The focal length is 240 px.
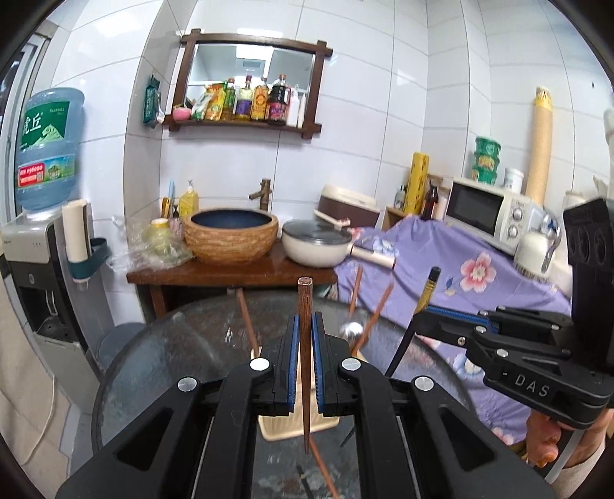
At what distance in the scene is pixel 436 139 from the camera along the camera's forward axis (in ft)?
3.692

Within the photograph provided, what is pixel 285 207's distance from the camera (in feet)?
3.960

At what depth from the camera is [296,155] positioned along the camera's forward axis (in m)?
1.112

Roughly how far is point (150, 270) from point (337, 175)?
101.2 cm

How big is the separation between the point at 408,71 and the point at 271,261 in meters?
1.417

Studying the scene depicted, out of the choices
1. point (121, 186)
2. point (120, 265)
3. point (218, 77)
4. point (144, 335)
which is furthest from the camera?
point (218, 77)

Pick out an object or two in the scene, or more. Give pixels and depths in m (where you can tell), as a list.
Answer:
- round glass table [161,361]
- white pot [318,245]: 0.833 m
- woven-look basin [232,236]: 0.752 m
- brown wooden chopstick [306,307]: 0.116 m
- water dispenser [42,245]
- microwave [487,211]: 0.787 m

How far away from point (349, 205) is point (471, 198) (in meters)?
0.591

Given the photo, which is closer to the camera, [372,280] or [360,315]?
[360,315]

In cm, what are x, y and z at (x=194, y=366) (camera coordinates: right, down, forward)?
(-22.8, 22.0, 40.3)

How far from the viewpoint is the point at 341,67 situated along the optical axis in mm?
955

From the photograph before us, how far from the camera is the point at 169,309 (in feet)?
2.636

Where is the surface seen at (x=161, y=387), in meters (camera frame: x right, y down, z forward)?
(-0.274, 0.244, 0.333)

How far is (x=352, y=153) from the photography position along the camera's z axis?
3.881ft

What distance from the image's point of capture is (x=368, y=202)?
1.096 m

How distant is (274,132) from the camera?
3.394 feet

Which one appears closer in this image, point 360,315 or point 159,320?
point 159,320

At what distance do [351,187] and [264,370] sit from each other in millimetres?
1291
